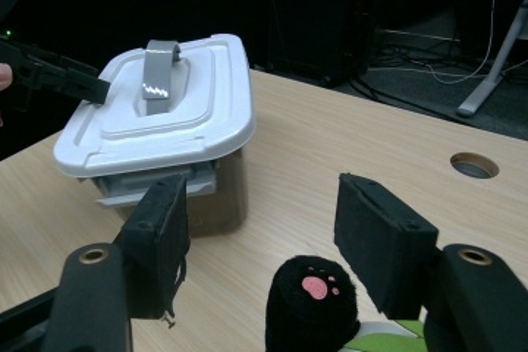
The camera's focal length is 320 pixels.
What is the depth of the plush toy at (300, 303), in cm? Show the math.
True span ≈ 4.6 cm
Opposite edges: (267, 303), (355, 303)
Apparent span = 355 − 267 = 88 px
Distance = focal length × true span / apparent span = 320 × 4.6 / 88 = 16.7 cm
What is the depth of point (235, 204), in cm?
33.0
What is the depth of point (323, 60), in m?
1.75
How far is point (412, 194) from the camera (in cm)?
36.0
